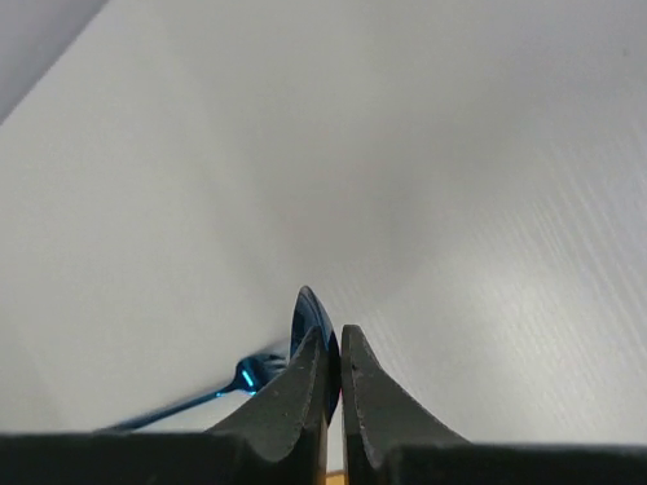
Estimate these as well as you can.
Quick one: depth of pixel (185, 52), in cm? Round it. Depth: 25cm.
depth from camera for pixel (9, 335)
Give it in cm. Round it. Estimated at 38cm.
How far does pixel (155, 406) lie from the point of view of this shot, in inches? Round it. Estimated at 13in.
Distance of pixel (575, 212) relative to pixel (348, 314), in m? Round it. Approximately 0.11m.
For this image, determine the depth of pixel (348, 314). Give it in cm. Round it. 24cm, roughly.
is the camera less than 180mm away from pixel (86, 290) no
